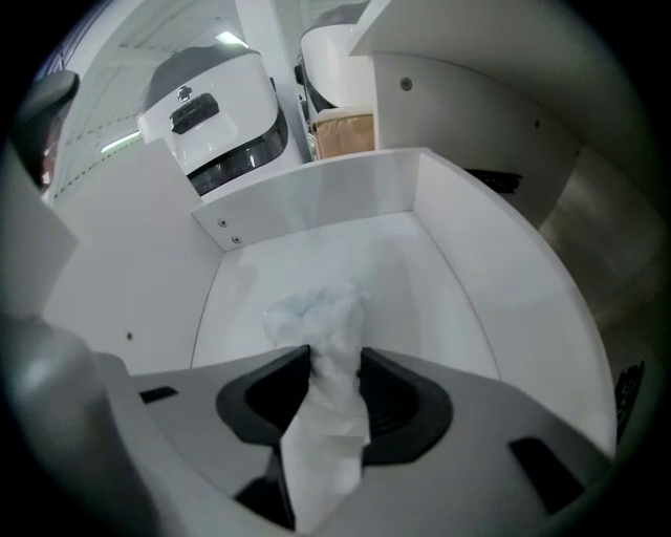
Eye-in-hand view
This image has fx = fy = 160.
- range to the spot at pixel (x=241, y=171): 443 millimeters.
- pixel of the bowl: No bowl visible.
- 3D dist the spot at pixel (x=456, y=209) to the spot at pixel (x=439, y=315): 93 millimeters.
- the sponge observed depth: Not in view.
